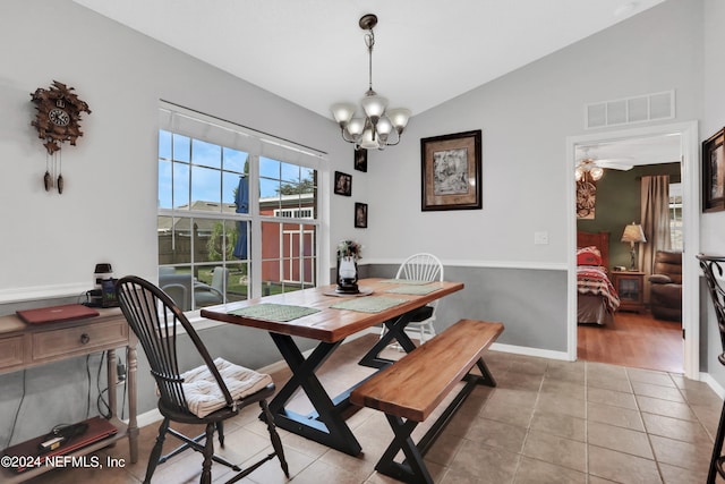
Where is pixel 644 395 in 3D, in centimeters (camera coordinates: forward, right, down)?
(267, 208, 113)

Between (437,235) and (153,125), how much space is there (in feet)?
9.54

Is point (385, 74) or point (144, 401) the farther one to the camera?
point (385, 74)

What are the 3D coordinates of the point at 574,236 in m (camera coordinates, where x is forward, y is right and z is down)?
(3.44, 2.02, -0.05)

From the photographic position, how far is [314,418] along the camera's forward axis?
86.8 inches

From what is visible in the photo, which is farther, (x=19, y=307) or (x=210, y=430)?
(x=19, y=307)

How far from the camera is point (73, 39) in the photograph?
201cm

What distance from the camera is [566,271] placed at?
3.45m

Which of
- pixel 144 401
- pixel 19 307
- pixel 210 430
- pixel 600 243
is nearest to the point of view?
pixel 210 430

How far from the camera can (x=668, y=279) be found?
522cm

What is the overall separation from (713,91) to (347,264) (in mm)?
3059

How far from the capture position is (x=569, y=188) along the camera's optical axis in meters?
3.41

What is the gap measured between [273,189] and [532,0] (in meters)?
2.56

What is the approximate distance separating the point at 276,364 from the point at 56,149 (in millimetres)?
2197

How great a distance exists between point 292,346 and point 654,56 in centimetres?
380

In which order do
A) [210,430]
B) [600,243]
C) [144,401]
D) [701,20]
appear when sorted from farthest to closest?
[600,243], [701,20], [144,401], [210,430]

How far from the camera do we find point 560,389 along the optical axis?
2.78m

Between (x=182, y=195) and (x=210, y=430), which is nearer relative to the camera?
(x=210, y=430)

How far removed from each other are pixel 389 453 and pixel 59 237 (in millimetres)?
2078

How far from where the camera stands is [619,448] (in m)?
1.98

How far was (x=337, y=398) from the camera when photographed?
7.86ft

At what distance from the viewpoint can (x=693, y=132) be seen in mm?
2973

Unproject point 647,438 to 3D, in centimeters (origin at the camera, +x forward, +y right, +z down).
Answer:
(208, 164, 113)
